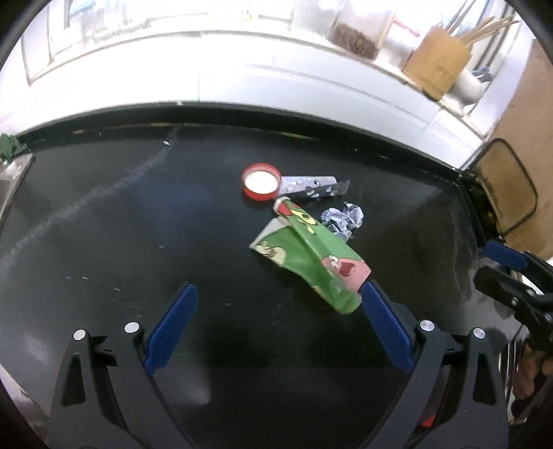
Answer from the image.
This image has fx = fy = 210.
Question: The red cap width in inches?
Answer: 2.0 in

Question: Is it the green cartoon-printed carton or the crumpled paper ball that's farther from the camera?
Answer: The crumpled paper ball

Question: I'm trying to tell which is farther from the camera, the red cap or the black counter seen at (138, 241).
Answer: The red cap

